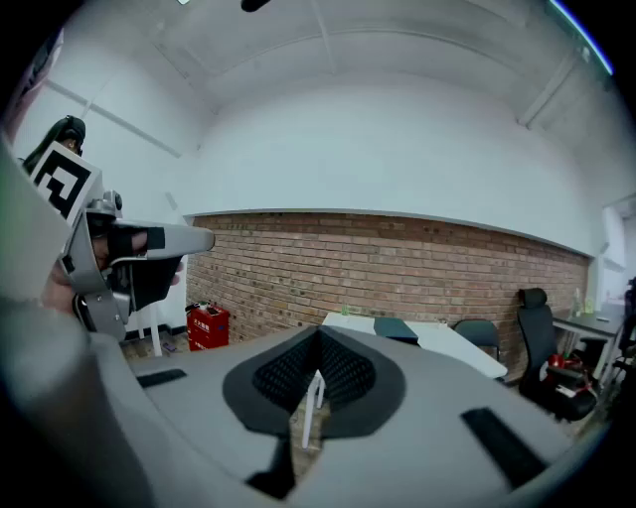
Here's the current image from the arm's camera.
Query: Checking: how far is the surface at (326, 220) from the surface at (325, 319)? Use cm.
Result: about 65.2 cm
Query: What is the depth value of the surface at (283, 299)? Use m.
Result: about 1.062 m
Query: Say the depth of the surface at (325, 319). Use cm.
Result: about 82.3 cm
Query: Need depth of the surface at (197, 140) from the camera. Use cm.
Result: about 139.6 cm
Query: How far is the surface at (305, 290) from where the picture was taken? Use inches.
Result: about 40.5 in
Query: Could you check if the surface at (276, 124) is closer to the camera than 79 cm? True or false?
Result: false
